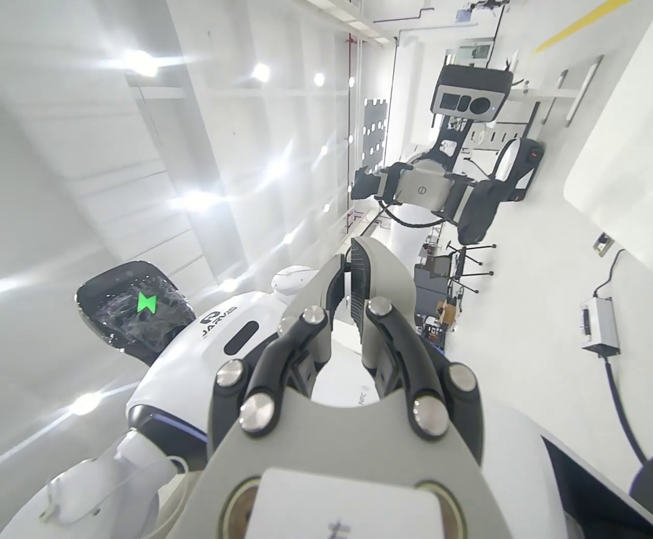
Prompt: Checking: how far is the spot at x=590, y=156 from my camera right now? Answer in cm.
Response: That's 45.3 cm.

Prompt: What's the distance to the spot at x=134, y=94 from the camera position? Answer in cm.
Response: I'd say 314.3 cm.

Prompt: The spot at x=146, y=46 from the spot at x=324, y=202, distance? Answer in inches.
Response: roughly 185.9 in

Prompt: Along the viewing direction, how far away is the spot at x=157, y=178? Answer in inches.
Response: It's about 137.1 in away.

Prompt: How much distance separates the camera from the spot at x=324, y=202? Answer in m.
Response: It's roughly 7.177 m from the lens.

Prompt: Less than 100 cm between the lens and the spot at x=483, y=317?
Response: nope

